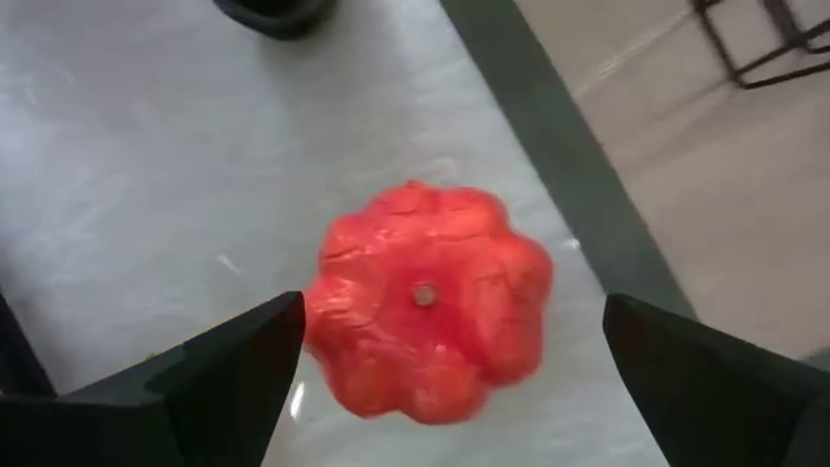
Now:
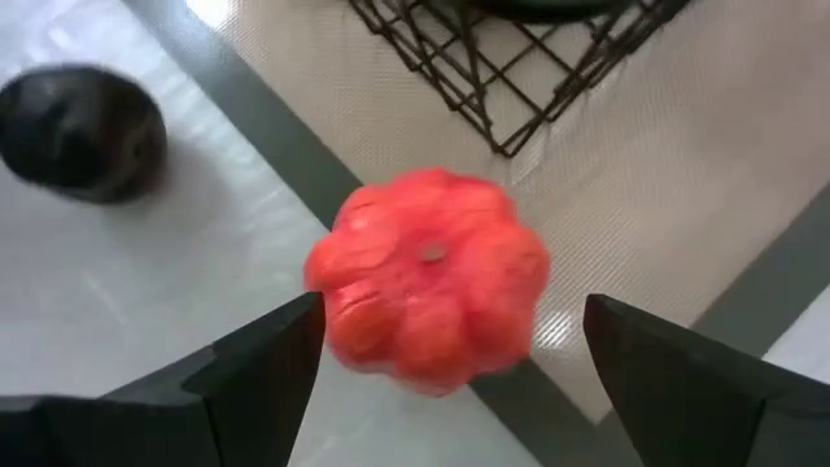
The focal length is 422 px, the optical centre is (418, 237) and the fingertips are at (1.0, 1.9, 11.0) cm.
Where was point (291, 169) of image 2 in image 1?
[477, 40]
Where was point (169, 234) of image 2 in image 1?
[331, 86]
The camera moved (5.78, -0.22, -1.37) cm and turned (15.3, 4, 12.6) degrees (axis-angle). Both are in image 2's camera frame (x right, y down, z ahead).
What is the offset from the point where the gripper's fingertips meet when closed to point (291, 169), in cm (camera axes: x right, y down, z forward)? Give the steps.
Same point in image 1: (477, 40)
Lens distortion: small
With the camera's turn undone = (477, 40) rotated by (-15.3, -4, -12.6) degrees = (415, 160)
Parallax in x = 415 − 291 = 124 px
Pixels from centre = 415 − 418 = -3 px
Depth = (focal length × move right − pixels from centre × move ahead) ÷ parallax = (422 × 5.78 − (-3) × (-1.37)) ÷ 124 = (2439.16 − 4.11) ÷ 124 = 2435.05 ÷ 124 = 19.6 cm
Right of the camera = (x − centre x) × depth ÷ focal length = (291 − 418) × 19.6 ÷ 422 = -5.9 cm
Down from the camera = (y − centre y) × depth ÷ focal length = (169 − 237) × 19.6 ÷ 422 = -3.2 cm
Offset = (right, down, depth) − fingertips = (-5.9, -3.2, 19.6) − (1.0, 1.9, 11.0) = (-6.9, -5.1, 8.6) cm
Between the fingers? no
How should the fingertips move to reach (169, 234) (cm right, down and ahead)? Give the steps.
Same point in image 1: (331, 86)
Lens distortion: small
With the camera's turn undone = (331, 86) rotated by (-15.3, -4, -12.6) degrees = (287, 227)
Parallax in x = 287 − 169 = 118 px
Pixels from centre = 287 − 418 = -131 px
Depth = (focal length × move right − pixels from centre × move ahead) ÷ parallax = (422 × 5.78 − (-131) × (-1.37)) ÷ 118 = (2439.16 − 179.47) ÷ 118 = 2259.69 ÷ 118 = 19.1 cm
Right of the camera ≈ -11.4 cm
Down from the camera ≈ -0.1 cm
Offset = (right, down, depth) − fingertips = (-11.4, -0.1, 19.1) − (1.0, 1.9, 11.0) = (-12.4, -2.0, 8.1) cm
Between the fingers? no
